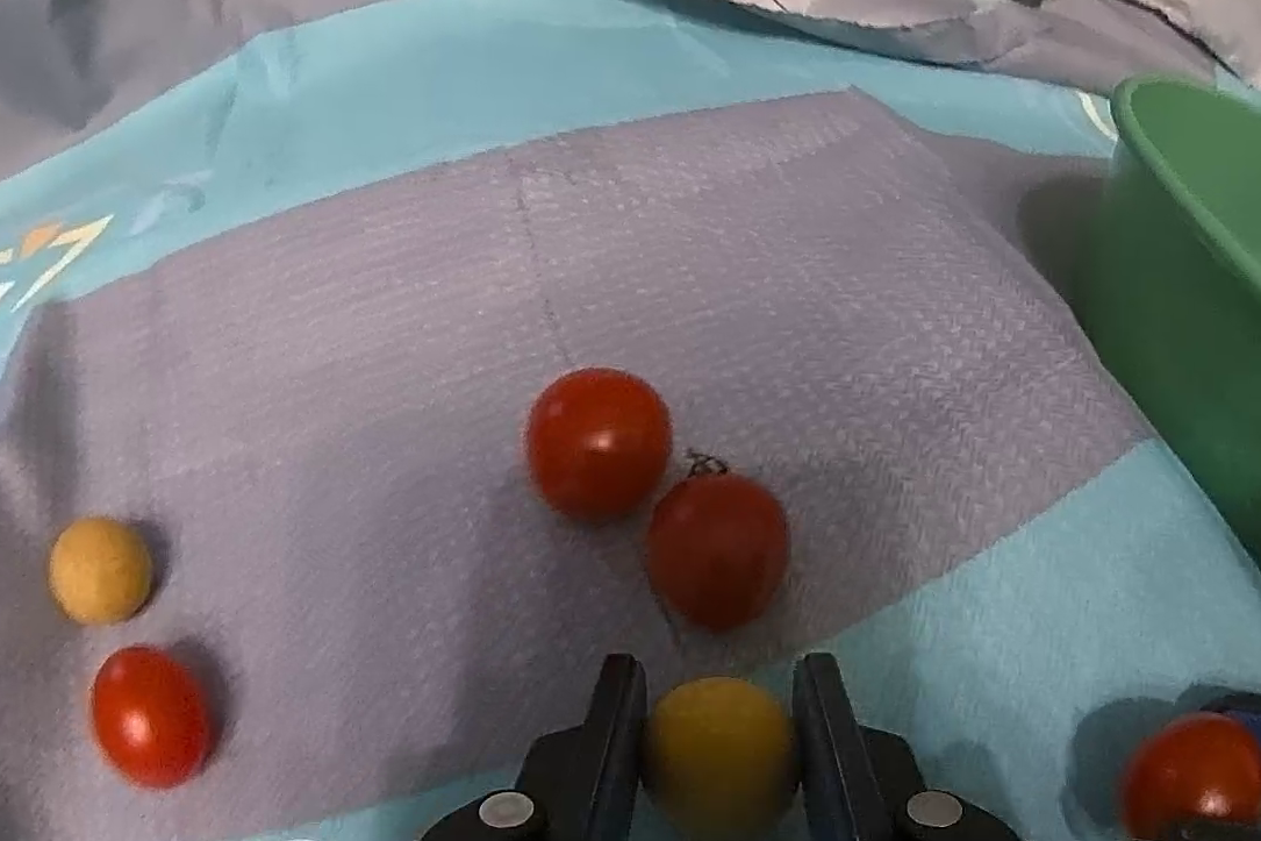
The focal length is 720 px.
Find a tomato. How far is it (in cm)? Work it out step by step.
Pixel: (596, 441)
Opposite edges: (598, 368), (598, 521)
Apparent size = 521 - 368 = 153 px
Real size ≈ 3.1 cm
Depth = focal length · real size / apparent size = 720 · 3.1 / 153 = 14.6 cm
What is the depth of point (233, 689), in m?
0.120
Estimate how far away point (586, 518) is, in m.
0.145
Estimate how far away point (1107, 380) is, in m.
0.154
